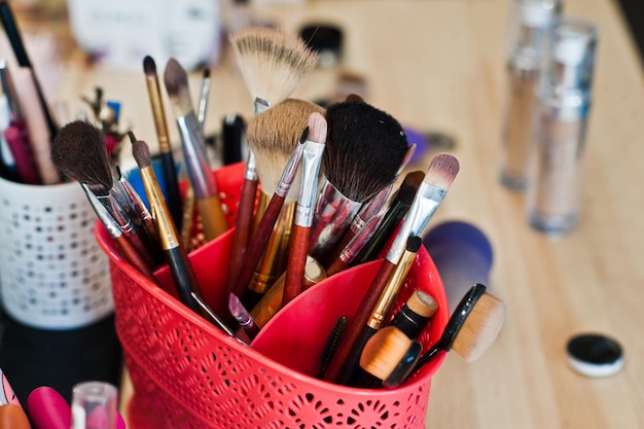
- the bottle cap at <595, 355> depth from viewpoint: 30 in.
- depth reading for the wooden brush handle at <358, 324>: 23 in.
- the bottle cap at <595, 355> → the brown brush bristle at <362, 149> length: 10 in.
